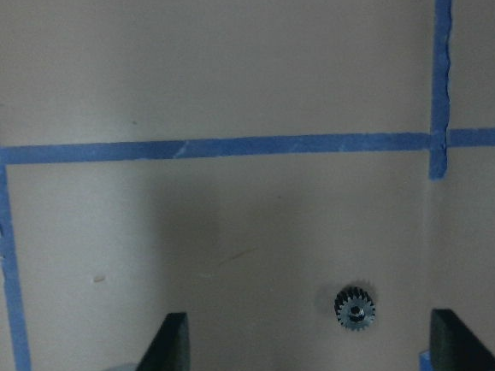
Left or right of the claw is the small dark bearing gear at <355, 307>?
Right

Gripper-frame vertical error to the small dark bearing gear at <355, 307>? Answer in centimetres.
2.3 cm down

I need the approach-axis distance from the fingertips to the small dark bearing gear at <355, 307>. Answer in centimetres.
6.1 cm

